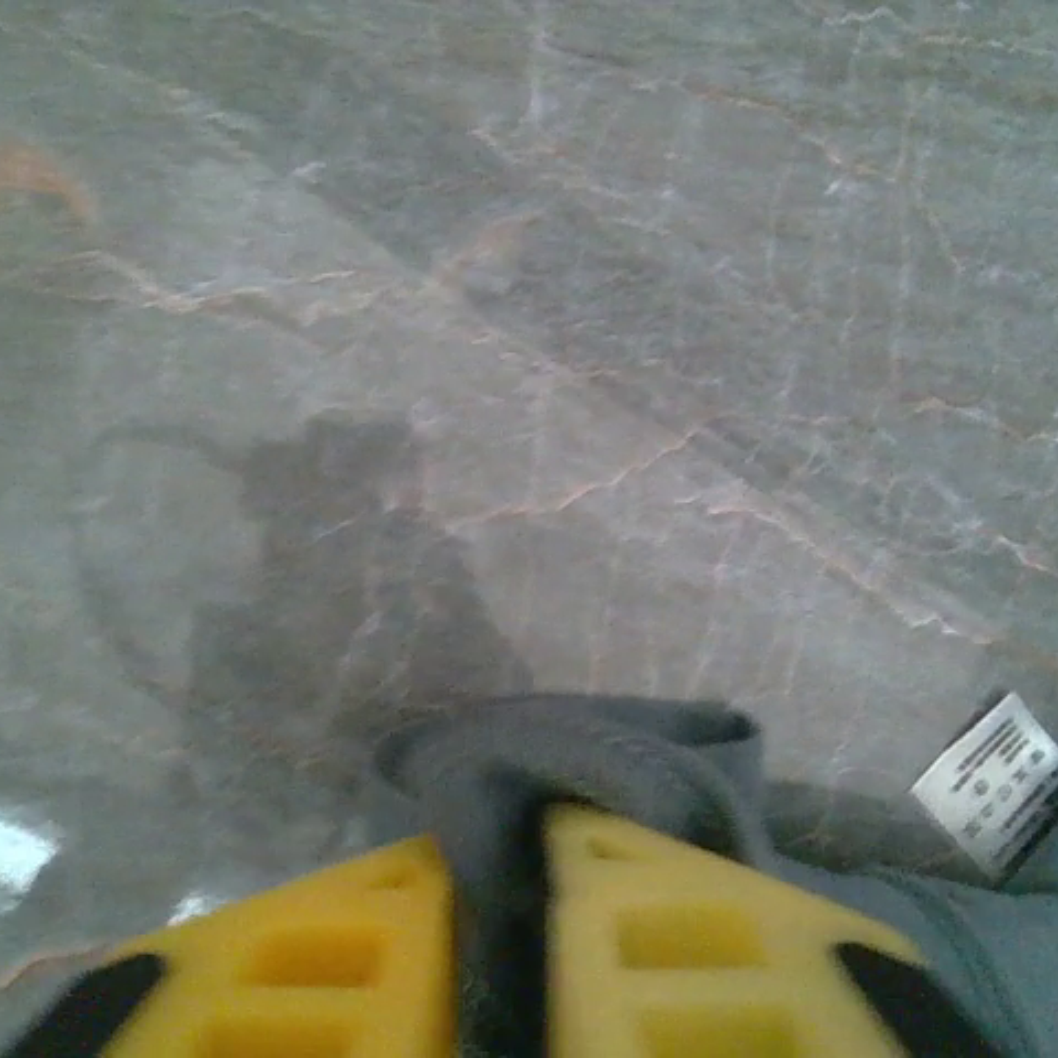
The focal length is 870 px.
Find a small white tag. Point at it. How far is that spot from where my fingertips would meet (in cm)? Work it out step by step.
Where the fingertips would meet: at (498, 852), depth ≈ 9.4 cm
Small white tag: at (1006, 781), depth ≈ 17.9 cm
Forward = object depth - fingertip depth = 17.9 - 9.4 = 8.5 cm
Right of the fingertips ≈ 10.7 cm
Down from the fingertips ≈ 1.8 cm
Distance = √(forward² + right² + down²) = √(8.5² + 10.7² + 1.8²) = 13.8 cm
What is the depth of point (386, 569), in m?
0.156
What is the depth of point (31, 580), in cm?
14.6
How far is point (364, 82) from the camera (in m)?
0.150
